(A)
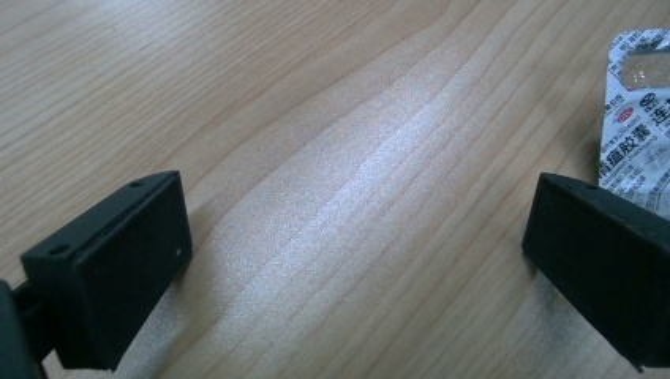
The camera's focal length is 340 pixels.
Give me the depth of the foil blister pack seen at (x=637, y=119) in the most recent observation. Depth: 98 mm.
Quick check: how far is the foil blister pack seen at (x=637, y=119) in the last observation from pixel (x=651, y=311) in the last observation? Approximately 67 mm.
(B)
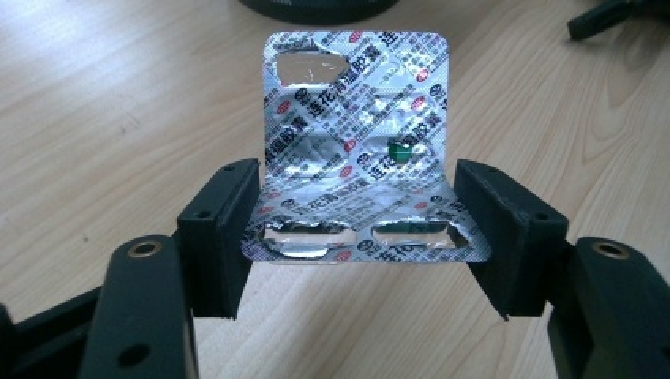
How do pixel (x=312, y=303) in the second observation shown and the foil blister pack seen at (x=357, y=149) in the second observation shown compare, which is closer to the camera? Should be the foil blister pack seen at (x=357, y=149) in the second observation shown.
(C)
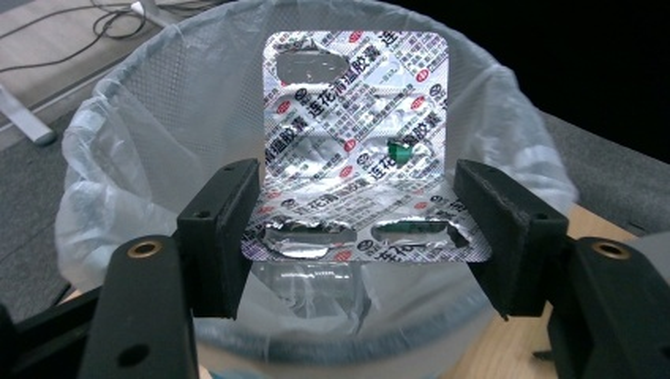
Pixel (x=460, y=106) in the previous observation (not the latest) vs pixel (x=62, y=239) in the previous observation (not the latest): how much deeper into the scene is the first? Something like 70 mm.
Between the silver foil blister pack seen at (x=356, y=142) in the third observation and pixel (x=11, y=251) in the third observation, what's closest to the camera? That would be the silver foil blister pack seen at (x=356, y=142) in the third observation.
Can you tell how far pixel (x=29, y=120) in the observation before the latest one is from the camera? 236 mm from the camera.
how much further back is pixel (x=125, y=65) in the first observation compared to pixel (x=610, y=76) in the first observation Roughly 24 mm farther from the camera.
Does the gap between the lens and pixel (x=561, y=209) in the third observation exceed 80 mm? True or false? true
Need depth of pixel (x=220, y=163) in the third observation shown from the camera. I'd say 289 mm.
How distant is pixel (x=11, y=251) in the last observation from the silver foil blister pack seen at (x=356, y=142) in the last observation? I get 1332 mm.
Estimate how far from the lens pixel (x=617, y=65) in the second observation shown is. I'd say 303 mm.
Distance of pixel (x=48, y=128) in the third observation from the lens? Looks like 1230 mm.
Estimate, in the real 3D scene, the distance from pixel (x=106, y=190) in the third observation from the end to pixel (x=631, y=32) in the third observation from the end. My estimate is 158 mm.
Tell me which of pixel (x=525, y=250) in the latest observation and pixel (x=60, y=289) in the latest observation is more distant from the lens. Pixel (x=60, y=289) in the latest observation is more distant.
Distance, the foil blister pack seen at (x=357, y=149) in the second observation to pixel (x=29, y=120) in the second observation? Around 249 mm.
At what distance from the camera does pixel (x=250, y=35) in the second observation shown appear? I'd estimate 293 mm.
